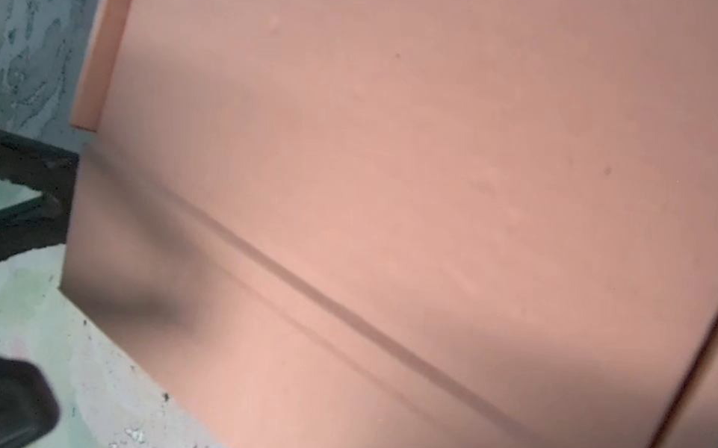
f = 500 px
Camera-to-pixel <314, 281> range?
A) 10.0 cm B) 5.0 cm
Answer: A)
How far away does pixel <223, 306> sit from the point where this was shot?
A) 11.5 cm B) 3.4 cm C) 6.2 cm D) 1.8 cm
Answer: A)
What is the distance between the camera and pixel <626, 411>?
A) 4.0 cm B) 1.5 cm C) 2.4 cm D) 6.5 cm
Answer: D)
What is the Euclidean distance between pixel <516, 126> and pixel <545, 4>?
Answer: 1.7 cm
